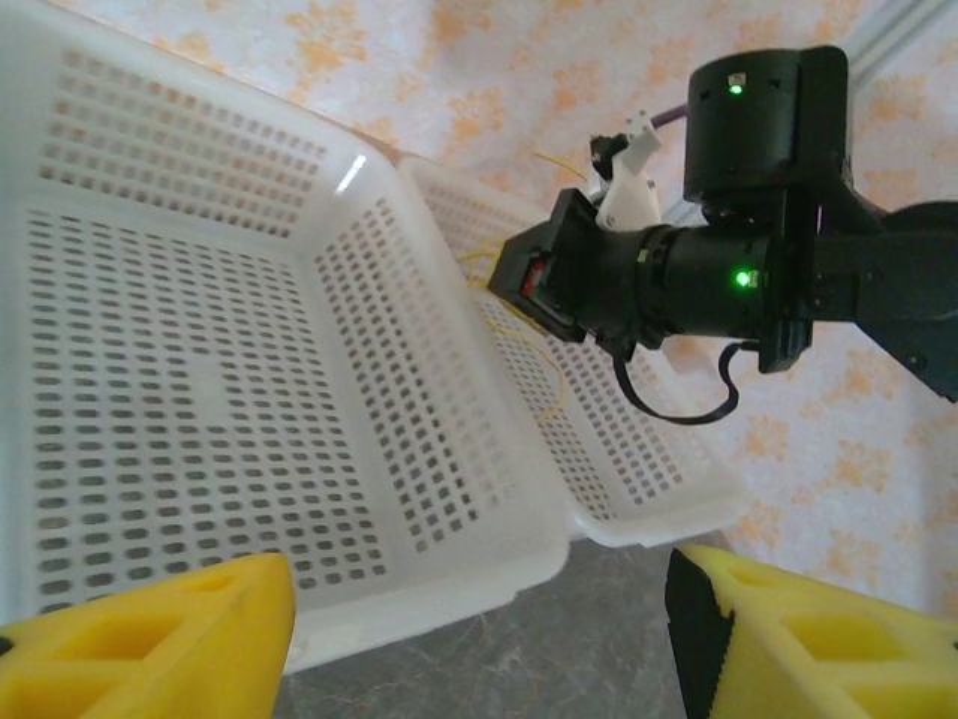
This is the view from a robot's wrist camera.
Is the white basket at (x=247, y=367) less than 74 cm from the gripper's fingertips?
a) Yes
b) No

a)

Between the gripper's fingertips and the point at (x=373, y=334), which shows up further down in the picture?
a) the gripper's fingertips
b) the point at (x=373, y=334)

a)

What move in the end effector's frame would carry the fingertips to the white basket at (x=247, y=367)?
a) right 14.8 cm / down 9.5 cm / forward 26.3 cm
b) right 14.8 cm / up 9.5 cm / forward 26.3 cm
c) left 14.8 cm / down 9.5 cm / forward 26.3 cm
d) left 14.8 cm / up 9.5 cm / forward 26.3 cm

c)

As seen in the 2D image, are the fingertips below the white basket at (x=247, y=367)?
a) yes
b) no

a)

